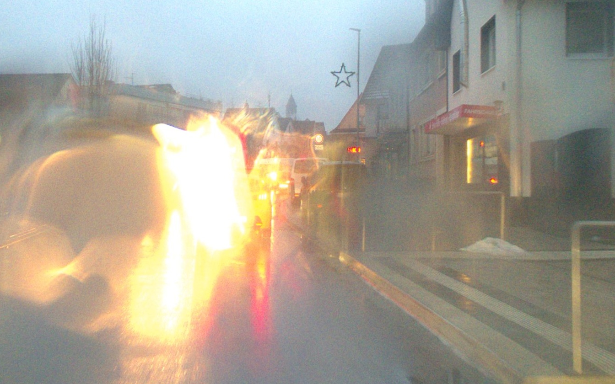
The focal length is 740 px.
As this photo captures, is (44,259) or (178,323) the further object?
(44,259)

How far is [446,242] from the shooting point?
50.3 feet

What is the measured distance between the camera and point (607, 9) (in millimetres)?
18659

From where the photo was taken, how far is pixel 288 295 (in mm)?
9177

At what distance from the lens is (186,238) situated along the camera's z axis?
15937 millimetres

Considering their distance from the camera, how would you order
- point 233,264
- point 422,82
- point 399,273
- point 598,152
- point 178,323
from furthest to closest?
point 422,82 → point 598,152 → point 233,264 → point 399,273 → point 178,323

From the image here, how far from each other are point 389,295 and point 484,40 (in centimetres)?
1382

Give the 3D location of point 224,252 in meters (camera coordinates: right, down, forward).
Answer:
(-1.82, 1.26, 16.21)

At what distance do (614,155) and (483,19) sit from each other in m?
5.29

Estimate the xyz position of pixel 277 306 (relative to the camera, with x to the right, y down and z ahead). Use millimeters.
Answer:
(-344, 1236, 8436)

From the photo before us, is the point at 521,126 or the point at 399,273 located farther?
the point at 521,126

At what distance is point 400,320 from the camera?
8.01 metres

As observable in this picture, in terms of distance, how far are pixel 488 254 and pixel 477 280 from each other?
318 centimetres

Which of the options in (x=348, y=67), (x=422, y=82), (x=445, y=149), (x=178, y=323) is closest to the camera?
(x=178, y=323)

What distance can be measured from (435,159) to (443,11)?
694cm

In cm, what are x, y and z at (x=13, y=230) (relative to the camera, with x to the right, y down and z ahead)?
(-740, 92, 1828)

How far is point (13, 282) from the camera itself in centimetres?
1004

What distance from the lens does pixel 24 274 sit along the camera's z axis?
10.8m

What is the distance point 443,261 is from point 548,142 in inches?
303

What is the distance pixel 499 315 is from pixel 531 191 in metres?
11.5

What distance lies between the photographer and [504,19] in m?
18.9

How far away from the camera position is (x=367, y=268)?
11.2 metres
